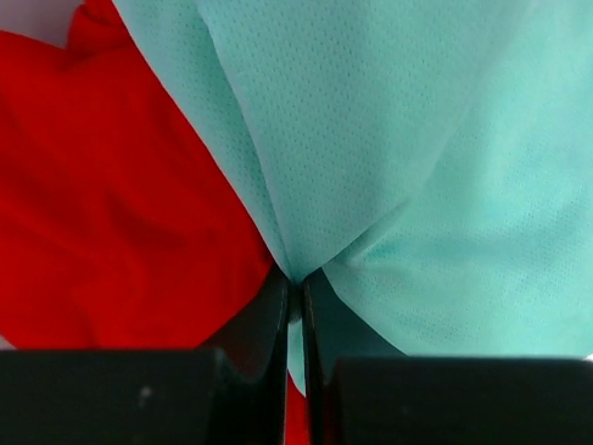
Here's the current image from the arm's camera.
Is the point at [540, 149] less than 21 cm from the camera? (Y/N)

Y

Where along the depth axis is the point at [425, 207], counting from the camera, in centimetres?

15.3

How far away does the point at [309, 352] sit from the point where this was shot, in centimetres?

8.0

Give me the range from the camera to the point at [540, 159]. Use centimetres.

16.3

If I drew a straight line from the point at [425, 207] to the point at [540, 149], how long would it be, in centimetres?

4.9

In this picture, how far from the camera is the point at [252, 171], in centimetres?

12.9

